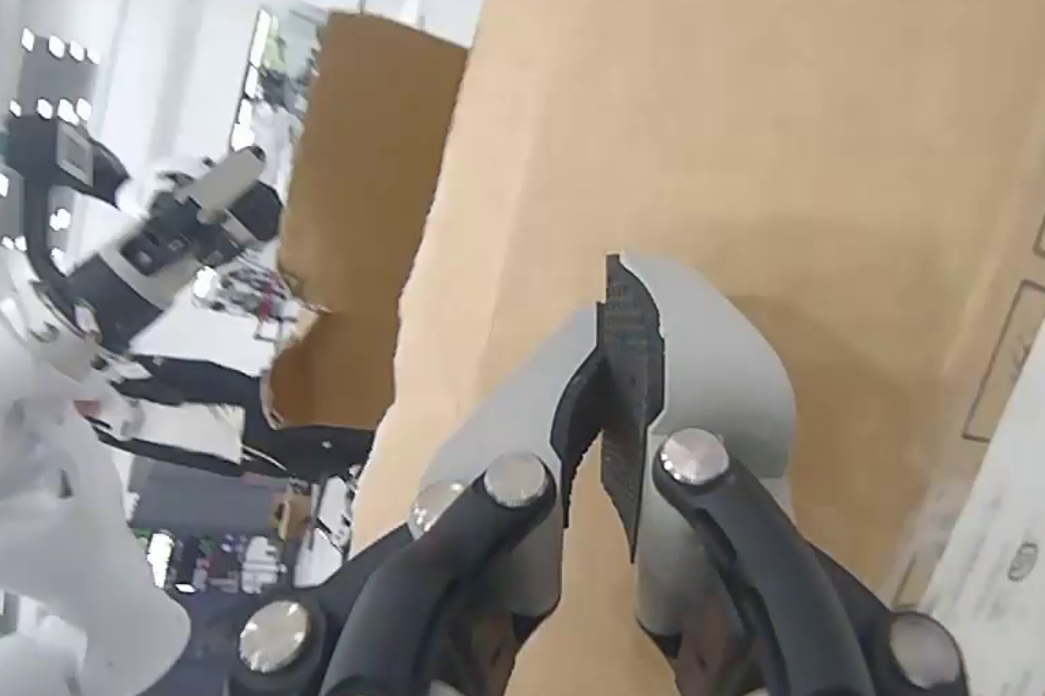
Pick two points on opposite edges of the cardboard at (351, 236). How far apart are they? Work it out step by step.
Physical span ≈ 21.9 cm
Endpoints: (311, 422), (398, 24)
Apparent span = √((398 - 311)² + (422 - 24)²) = 407 px
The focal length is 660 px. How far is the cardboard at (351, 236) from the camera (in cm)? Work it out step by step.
Distance = focal length × physical span / apparent span = 660 × 21.9 / 407 = 35.5 cm
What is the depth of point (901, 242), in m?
0.126
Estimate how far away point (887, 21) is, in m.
0.125
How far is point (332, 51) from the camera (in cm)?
32.4
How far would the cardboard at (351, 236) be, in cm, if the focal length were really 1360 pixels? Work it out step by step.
Distance = focal length × physical span / apparent span = 1360 × 21.9 / 407 = 73.2 cm
